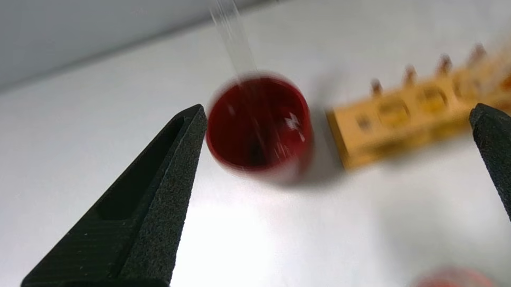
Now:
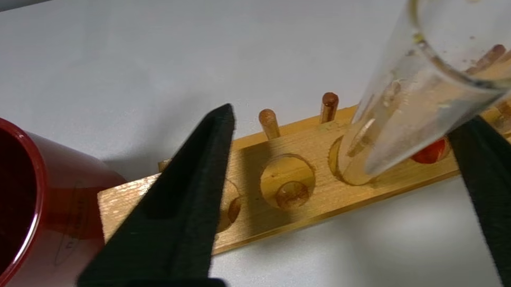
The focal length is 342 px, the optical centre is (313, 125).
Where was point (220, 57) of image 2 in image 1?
[353, 44]
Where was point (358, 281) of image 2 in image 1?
[458, 181]
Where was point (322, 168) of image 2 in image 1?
[452, 93]
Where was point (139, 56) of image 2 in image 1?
[298, 46]
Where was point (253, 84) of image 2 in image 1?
[377, 61]
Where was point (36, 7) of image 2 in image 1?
[227, 17]
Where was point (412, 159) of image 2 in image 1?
[502, 87]
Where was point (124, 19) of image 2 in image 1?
[285, 22]
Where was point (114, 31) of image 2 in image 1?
[280, 30]
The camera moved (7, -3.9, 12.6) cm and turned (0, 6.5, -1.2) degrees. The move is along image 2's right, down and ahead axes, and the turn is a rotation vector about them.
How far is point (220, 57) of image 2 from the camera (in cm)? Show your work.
In image 1: (353, 44)
Lens distortion: small
Without the rotation = (353, 44) rotated by (0, -6.5, 1.2) degrees = (316, 45)
Shift in x = 316 - 220 = 96 px
Pixels from centre = 316 - 313 = 3 px
Depth = (focal length * move right - pixels from centre * move ahead) / shift = (342 * 7 - 3 * 12.6) / 96 = (2394 - 37.8) / 96 = 2356.2 / 96 = 24.5 cm
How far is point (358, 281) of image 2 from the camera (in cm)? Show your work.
In image 1: (458, 181)
Lens distortion: small
Without the rotation = (458, 181) rotated by (0, -6.5, 1.2) degrees = (413, 181)
Shift in y = 181 - 281 = -100 px
Pixels from centre = 181 - 125 = 56 px
Depth = (focal length * move down - pixels from centre * move ahead) / shift = (342 * (-3.9) - 56 * 12.6) / (-100) = (-1333.8 - 705.6) / (-100) = -2039.4 / (-100) = 20.4 cm
